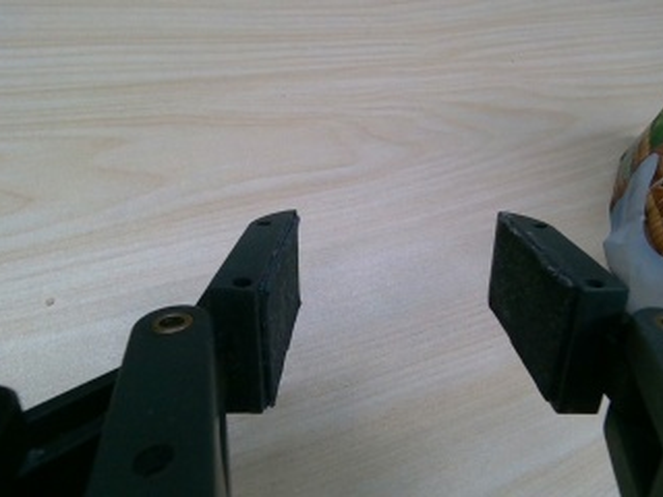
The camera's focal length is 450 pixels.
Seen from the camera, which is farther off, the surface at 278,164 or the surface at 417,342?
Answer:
the surface at 278,164
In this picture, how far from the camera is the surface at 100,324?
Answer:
~0.13 m
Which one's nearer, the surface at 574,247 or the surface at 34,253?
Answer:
the surface at 574,247
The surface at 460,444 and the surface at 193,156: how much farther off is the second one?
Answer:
~0.04 m
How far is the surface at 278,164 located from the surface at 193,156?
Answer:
~0.03 m
